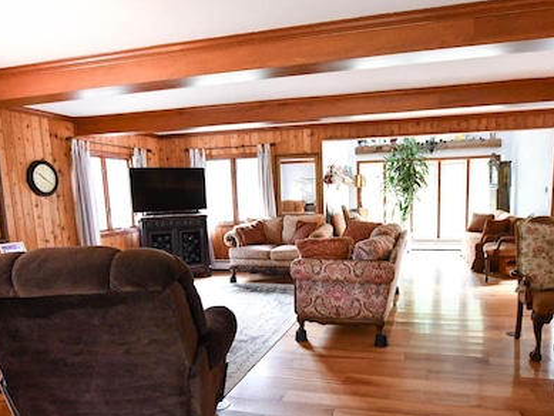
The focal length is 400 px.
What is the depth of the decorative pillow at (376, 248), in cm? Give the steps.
Opposite edges: (353, 248), (393, 248)
True span: about 35.4 cm
Span in pixels = 393 - 353 = 40 px
Depth = focal length * true span / span in pixels = 400 * 35.4 / 40 = 354.0 cm
